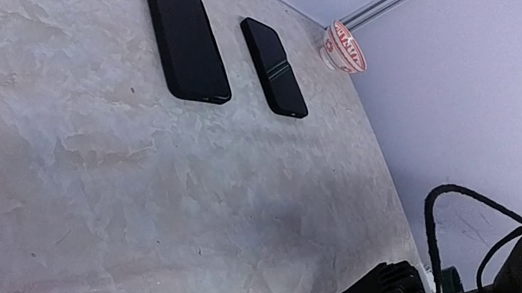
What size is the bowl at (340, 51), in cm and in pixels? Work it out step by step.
Actual span ≈ 9.6 cm
Edge pixels: (328, 27), (351, 73)
Apparent span = √((351 − 328)² + (73 − 27)²) = 51 px
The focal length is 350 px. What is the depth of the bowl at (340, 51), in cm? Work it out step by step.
Depth = focal length × actual span / apparent span = 350 × 9.6 / 51 = 65.9 cm
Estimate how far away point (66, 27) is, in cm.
22.7
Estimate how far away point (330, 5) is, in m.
0.742
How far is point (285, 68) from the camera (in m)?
0.478
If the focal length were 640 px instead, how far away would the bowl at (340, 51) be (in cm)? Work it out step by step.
Depth = focal length × actual span / apparent span = 640 × 9.6 / 51 = 120.5 cm
